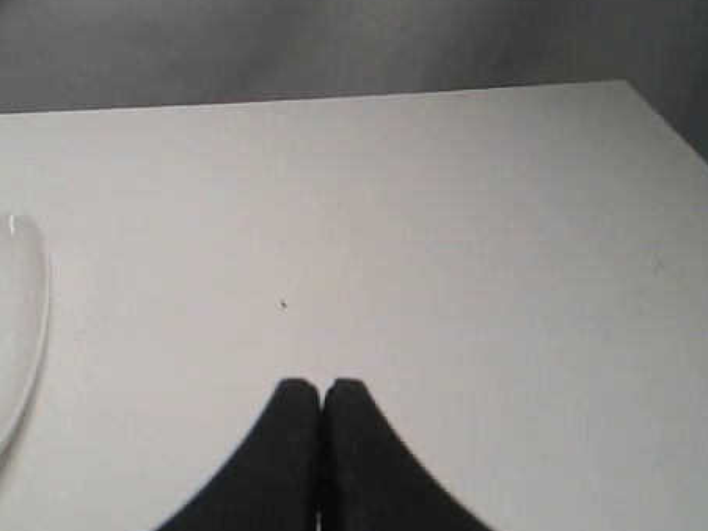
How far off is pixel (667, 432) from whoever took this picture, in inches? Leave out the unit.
14.5
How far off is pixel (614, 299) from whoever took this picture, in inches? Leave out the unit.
17.9
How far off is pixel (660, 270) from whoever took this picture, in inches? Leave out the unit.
18.8
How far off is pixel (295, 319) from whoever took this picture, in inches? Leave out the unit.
17.2
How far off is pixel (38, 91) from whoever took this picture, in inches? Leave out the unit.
35.8
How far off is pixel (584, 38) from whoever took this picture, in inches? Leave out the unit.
36.7
